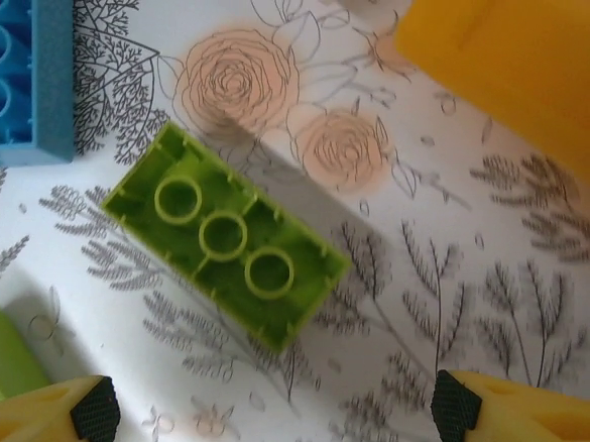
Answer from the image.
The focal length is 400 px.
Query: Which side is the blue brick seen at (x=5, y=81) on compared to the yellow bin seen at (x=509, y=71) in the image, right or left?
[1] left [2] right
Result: [1]
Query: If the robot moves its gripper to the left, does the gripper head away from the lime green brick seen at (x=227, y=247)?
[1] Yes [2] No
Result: [2]
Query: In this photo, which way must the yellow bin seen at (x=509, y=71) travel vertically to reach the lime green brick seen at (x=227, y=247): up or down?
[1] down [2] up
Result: [1]
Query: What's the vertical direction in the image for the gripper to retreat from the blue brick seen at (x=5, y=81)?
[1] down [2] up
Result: [1]
